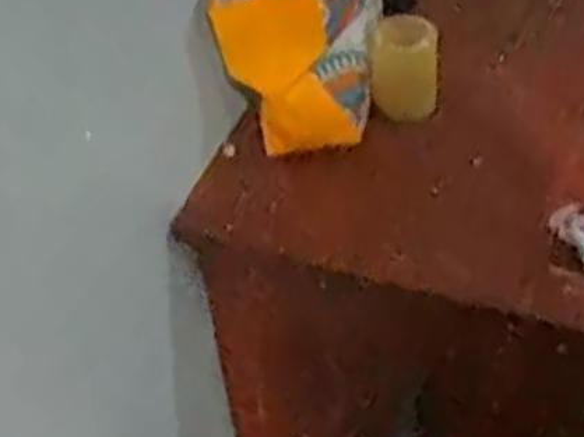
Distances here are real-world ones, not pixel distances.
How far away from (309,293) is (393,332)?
9.1 cm

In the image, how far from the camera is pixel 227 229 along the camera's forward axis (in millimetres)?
1077

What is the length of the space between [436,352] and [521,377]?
3.41 inches

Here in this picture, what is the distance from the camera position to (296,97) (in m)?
1.003

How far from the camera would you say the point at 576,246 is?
3.102 ft

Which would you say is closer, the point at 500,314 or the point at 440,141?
the point at 500,314

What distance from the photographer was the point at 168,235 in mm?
1052

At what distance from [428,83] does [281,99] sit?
0.162 meters

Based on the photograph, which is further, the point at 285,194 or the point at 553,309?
the point at 285,194

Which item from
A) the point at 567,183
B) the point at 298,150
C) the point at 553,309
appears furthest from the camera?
the point at 567,183

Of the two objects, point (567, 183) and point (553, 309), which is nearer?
point (553, 309)

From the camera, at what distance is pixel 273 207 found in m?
1.078

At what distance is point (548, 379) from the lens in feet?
3.227

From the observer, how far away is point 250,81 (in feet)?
3.299

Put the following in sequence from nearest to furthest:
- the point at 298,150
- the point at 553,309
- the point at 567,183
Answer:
the point at 553,309
the point at 298,150
the point at 567,183

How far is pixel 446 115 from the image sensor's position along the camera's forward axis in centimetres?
107.9

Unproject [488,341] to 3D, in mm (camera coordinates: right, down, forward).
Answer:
(180, 112, 1011)

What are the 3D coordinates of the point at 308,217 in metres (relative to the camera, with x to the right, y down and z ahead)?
(0.016, -0.001, 1.087)

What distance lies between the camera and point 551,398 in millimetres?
995

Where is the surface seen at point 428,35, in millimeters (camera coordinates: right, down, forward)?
(134, -179, 1072)

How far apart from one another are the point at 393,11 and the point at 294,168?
180mm

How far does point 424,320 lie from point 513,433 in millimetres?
136

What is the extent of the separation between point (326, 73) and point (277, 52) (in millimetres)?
61
